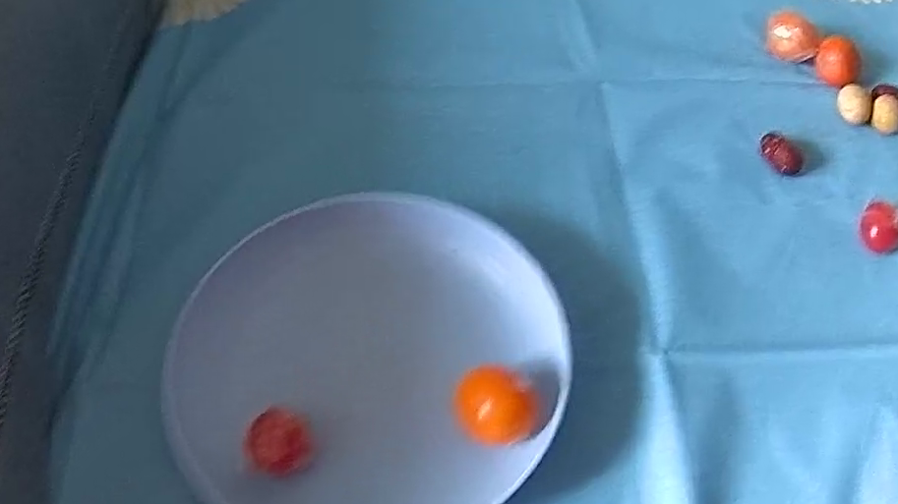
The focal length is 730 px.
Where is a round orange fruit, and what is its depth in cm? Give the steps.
Position in the image: (493, 402)
Edges: (455, 413), (541, 397)
Apparent size = √((541 − 455)² + (413 − 397)²) = 87 px
Real size ≈ 4.0 cm
Depth = focal length × real size ÷ apparent size = 730 × 4.0 ÷ 87 = 33.6 cm
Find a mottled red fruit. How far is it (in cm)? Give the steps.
Position in the image: (277, 439)
Edges: (244, 435), (312, 451)
Apparent size = √((312 − 244)² + (451 − 435)²) = 70 px
Real size ≈ 3.3 cm
Depth = focal length × real size ÷ apparent size = 730 × 3.3 ÷ 70 = 34.4 cm
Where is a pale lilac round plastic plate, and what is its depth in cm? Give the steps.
Position in the image: (343, 282)
Edges: (198, 498), (532, 256)
Apparent size = √((532 − 198)² + (498 − 256)²) = 412 px
Real size ≈ 20.4 cm
Depth = focal length × real size ÷ apparent size = 730 × 20.4 ÷ 412 = 36.1 cm
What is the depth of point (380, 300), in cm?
38.9
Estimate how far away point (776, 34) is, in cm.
45.4
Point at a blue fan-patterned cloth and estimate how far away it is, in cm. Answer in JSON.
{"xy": [786, 381], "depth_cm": 35.3}
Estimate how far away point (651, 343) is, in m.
0.37
